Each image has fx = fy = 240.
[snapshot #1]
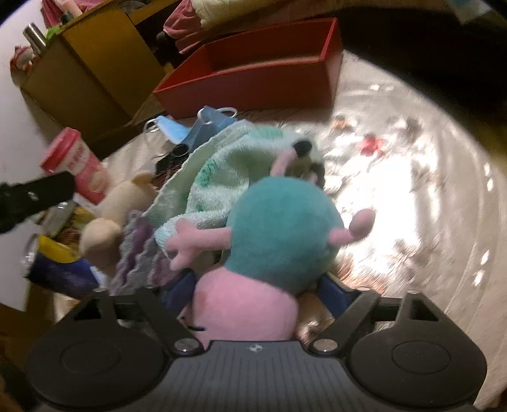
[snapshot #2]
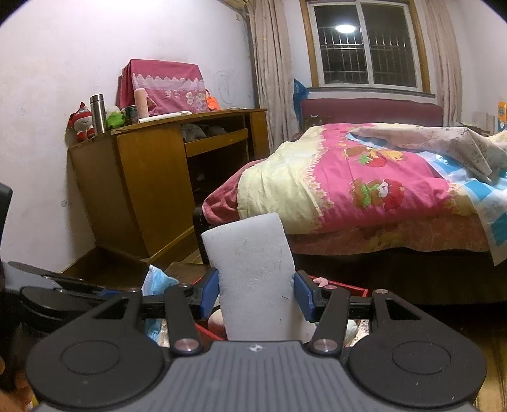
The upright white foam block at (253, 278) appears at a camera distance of 14.1cm.
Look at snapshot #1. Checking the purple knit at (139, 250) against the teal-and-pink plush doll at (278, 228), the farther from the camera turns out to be the purple knit.
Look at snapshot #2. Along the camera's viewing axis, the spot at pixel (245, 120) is 146.6cm out.
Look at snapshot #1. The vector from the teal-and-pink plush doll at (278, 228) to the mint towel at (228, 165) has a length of 7.3cm.
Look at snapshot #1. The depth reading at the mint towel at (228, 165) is 17.2cm.
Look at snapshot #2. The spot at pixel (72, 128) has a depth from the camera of 80.3cm.
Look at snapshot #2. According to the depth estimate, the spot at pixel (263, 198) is 48.8cm from the camera.
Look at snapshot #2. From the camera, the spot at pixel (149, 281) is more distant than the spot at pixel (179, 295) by 11.7cm.
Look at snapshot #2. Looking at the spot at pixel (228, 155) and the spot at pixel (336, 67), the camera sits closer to the spot at pixel (228, 155).
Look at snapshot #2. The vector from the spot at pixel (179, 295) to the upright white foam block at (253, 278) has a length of 6.0cm.
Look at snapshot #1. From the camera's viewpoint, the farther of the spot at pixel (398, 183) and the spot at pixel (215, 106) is the spot at pixel (215, 106).
